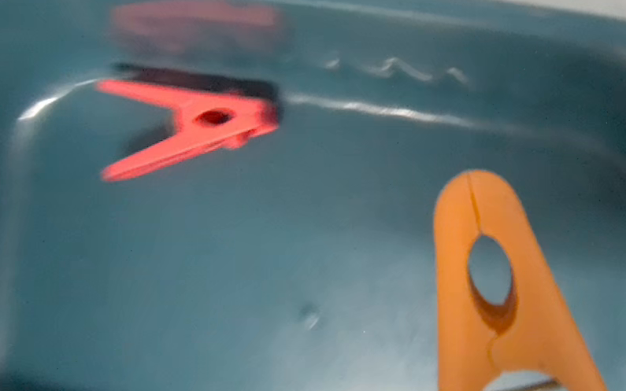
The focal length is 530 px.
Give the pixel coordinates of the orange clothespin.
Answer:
[486, 322]

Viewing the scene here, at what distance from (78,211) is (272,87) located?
0.264 ft

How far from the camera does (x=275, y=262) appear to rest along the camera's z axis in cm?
19.1

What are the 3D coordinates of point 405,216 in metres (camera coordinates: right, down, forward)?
(0.032, 0.007, 0.176)

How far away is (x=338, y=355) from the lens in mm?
185

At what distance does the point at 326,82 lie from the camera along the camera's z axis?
0.596 feet

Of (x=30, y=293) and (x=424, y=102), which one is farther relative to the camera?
(x=30, y=293)

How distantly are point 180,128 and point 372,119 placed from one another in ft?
0.21

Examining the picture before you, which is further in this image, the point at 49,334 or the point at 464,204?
the point at 49,334

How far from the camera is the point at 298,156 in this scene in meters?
0.19

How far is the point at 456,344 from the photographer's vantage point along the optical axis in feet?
0.26

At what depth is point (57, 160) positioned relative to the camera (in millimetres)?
213

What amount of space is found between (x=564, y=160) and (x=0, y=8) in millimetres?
164

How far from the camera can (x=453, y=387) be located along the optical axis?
78mm

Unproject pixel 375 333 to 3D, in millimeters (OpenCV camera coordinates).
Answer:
(23, 43, 180)

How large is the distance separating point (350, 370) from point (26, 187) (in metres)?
0.13

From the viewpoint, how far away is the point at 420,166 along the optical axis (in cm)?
17.4
